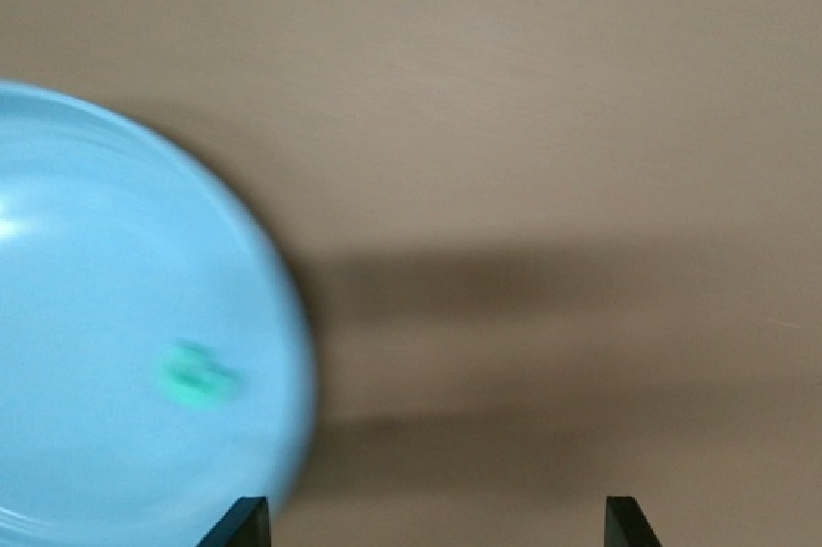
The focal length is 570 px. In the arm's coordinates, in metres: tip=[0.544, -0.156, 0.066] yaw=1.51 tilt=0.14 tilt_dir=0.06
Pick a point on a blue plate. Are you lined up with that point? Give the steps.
Blue plate: pixel (158, 356)
Spot straight below the gripper: (446, 402)
Gap right in the picture ≈ -0.114 m
Gap up in the picture ≈ 0.025 m
Picture right, in the arm's axes = (cos(yaw), sin(yaw)) = (cos(1.51), sin(1.51)) = (0.061, 0.998)
Picture up, in the arm's axes = (-sin(yaw), cos(yaw)) = (-0.998, 0.061)
Move = gap right × picture right + gap up × picture up = -0.114 × (0.061, 0.998) + 0.025 × (-0.998, 0.061) = (-0.032, -0.112) m
New position = tip + move = (0.544, -0.156) + (-0.032, -0.112) = (0.512, -0.268) m
Distance to move = √((-0.032)² + (-0.112)²) = 0.116 m
Lined up (within 0.02 m)? 0.116 ≥ 0.02, so no
